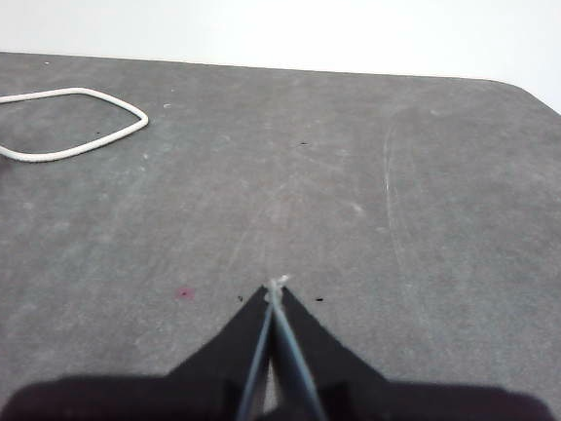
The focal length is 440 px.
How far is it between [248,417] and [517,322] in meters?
0.262

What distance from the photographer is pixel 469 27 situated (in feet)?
2.309

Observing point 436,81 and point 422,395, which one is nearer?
point 422,395

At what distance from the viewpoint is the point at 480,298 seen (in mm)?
305

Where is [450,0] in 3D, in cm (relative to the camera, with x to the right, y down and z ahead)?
(26.3, -32.5, 68.1)

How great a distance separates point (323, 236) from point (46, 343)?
0.203 metres

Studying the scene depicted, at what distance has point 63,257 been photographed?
309 mm

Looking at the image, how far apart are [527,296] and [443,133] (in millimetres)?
283

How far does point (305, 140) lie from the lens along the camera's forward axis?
0.500 meters

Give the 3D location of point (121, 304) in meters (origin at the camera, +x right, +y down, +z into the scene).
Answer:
(-0.100, 0.059, 0.278)

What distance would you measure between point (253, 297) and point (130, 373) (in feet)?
0.509

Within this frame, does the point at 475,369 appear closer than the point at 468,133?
Yes

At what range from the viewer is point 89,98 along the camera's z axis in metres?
0.556

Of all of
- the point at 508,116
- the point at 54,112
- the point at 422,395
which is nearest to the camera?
the point at 422,395

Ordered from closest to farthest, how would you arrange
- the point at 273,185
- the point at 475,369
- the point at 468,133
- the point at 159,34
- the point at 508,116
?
1. the point at 475,369
2. the point at 273,185
3. the point at 468,133
4. the point at 508,116
5. the point at 159,34

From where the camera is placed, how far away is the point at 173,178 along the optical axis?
0.409 metres

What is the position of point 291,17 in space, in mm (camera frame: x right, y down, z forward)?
(18, -304, 690)

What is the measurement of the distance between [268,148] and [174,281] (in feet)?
0.724

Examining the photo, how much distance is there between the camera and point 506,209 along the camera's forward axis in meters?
0.406

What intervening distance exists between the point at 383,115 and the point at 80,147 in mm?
370

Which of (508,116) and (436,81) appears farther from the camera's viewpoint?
(436,81)

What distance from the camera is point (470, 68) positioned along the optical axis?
739mm

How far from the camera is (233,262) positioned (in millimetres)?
318
